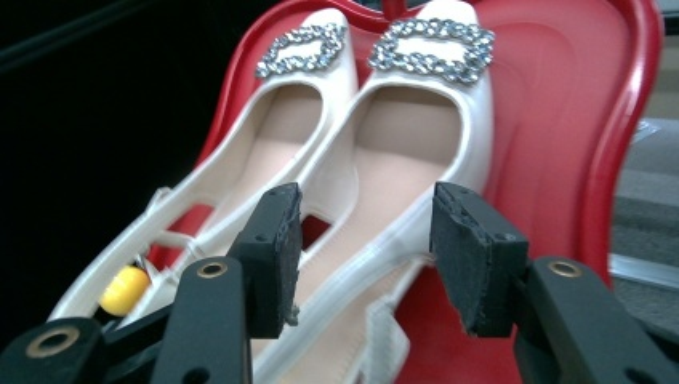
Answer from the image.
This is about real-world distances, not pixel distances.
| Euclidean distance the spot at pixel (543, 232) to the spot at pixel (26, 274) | 1228 millimetres |
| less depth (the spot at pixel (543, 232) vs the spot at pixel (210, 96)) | the spot at pixel (543, 232) |
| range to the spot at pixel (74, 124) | 930 millimetres |
